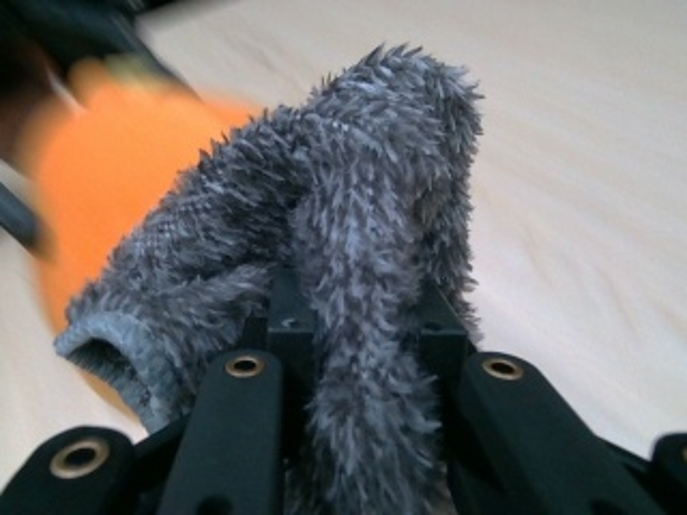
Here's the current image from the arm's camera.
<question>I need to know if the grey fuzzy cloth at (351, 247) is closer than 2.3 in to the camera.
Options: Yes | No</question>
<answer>No</answer>
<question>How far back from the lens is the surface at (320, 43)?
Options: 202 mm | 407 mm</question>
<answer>407 mm</answer>
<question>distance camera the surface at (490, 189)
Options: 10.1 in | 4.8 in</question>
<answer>10.1 in</answer>
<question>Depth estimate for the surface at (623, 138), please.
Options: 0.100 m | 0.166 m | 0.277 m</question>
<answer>0.277 m</answer>
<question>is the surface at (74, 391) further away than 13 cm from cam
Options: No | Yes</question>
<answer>Yes</answer>
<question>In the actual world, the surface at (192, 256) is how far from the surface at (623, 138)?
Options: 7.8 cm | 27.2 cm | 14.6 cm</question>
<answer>27.2 cm</answer>
